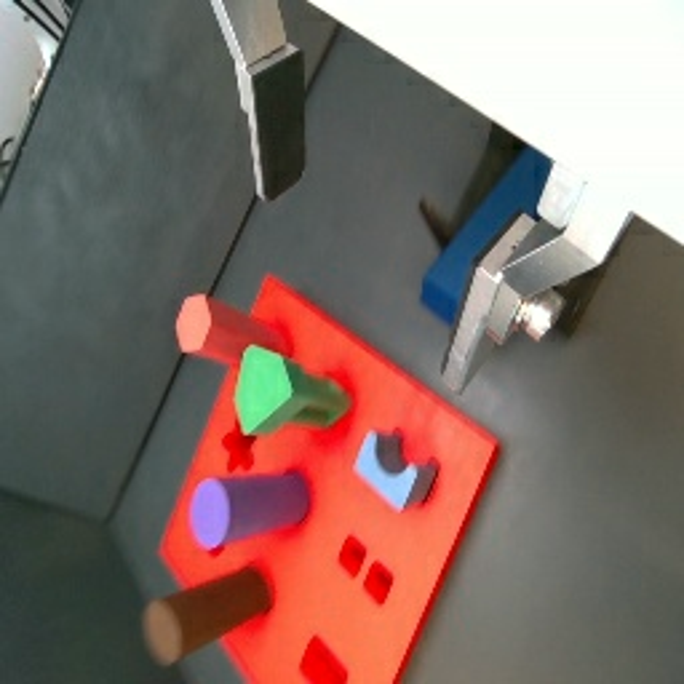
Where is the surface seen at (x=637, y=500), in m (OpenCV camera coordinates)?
(0.213, 0.082, 0.290)

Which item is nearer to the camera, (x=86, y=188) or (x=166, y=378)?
(x=86, y=188)

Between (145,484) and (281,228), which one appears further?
(145,484)

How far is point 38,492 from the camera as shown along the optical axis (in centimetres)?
48.4

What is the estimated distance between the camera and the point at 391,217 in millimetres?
402

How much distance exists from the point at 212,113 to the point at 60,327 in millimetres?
240

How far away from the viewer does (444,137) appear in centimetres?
38.9

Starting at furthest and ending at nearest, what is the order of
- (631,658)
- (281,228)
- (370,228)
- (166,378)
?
(166,378), (281,228), (370,228), (631,658)

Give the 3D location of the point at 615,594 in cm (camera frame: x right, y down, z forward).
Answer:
(19.7, 13.0, 28.8)

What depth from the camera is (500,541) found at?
32.5cm

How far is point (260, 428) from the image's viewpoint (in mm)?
262

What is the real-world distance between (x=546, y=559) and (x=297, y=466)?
20.0 cm

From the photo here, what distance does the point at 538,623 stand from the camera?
30.6 centimetres

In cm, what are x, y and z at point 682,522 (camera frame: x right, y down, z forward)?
(23.4, 8.9, 27.8)

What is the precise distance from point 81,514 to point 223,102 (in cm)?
40.1

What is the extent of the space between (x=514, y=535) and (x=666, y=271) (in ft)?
0.600

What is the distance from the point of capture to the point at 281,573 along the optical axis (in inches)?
13.81

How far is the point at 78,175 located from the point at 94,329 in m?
0.124

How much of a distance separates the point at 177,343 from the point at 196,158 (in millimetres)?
158

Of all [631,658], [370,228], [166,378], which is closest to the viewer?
[631,658]

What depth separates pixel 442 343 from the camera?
36.5 cm

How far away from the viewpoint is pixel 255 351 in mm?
266

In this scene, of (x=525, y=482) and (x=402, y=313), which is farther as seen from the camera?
(x=402, y=313)
